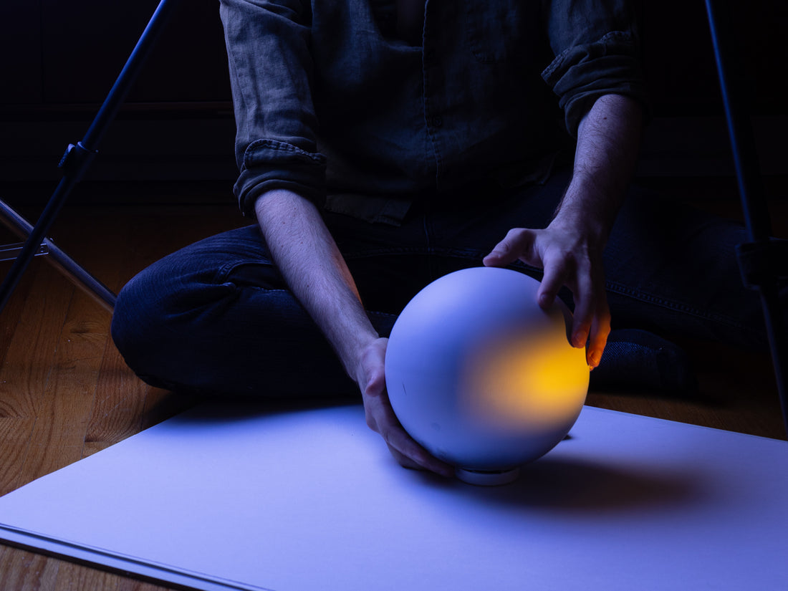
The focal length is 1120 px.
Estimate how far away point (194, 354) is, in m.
1.57
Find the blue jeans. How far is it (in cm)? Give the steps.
Location: (286, 354)
Edge pixels: (112, 325), (783, 292)
Size in the image = √((783 − 112)² + (325 − 292)²) = 672 px
Real size ≈ 97.9 cm
Depth = focal length × real size / size in the image = 1120 × 97.9 / 672 = 163.2 cm
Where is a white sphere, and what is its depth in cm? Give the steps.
Location: (485, 372)
Edge pixels: (450, 274), (516, 475)
Size in the image = √((516 − 450)² + (475 − 274)²) = 212 px
Real size ≈ 23.7 cm
Depth = focal length × real size / size in the image = 1120 × 23.7 / 212 = 125.2 cm
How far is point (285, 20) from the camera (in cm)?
167.5
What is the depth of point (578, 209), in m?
1.40
